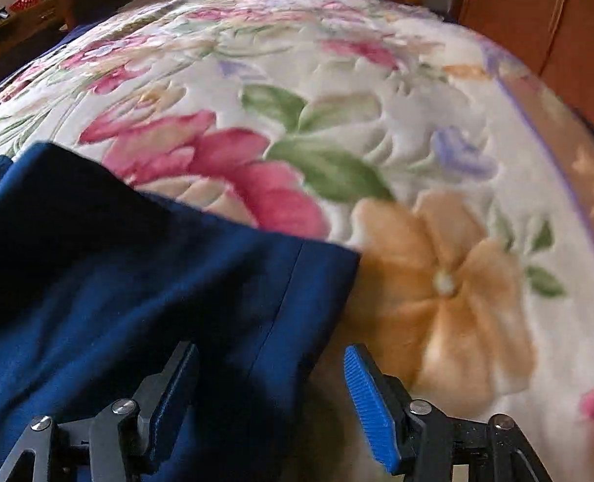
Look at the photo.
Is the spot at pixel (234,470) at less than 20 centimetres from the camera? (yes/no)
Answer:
Yes
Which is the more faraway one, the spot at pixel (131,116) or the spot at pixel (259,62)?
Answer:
The spot at pixel (259,62)
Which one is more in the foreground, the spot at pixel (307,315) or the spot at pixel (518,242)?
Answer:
The spot at pixel (307,315)
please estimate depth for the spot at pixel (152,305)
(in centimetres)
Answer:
Roughly 10 centimetres
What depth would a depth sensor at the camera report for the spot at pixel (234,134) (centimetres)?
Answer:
Roughly 19 centimetres
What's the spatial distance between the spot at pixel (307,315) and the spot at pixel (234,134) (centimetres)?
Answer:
Roughly 13 centimetres
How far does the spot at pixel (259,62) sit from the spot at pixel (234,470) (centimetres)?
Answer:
Roughly 33 centimetres
